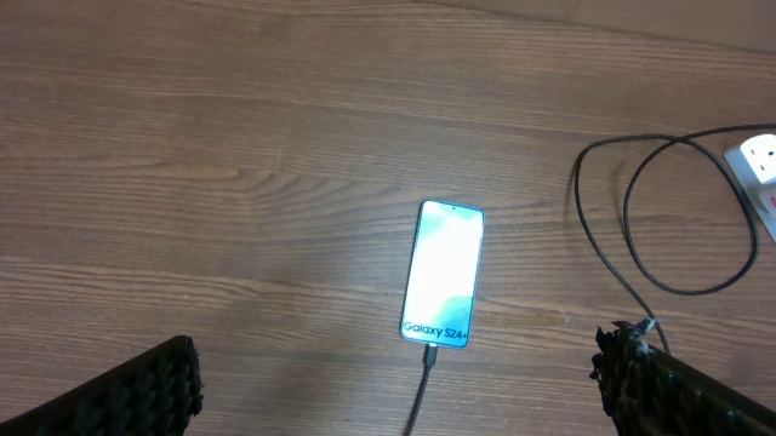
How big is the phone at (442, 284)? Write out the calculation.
True size ≈ 15.6 cm
Edge pixels: (433, 342), (455, 205)
Size in pixels = sqrt((455 - 433)^2 + (342 - 205)^2) = 139 px
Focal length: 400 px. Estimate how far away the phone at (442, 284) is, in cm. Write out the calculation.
Distance from the camera = focal length * true size / size in pixels = 400 * 15.6 / 139 = 44.9 cm
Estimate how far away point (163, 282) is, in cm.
41.7
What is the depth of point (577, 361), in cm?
44.7
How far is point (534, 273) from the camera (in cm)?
46.1
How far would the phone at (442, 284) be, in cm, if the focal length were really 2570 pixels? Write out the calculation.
Distance from the camera = focal length * true size / size in pixels = 2570 * 15.6 / 139 = 288.4 cm
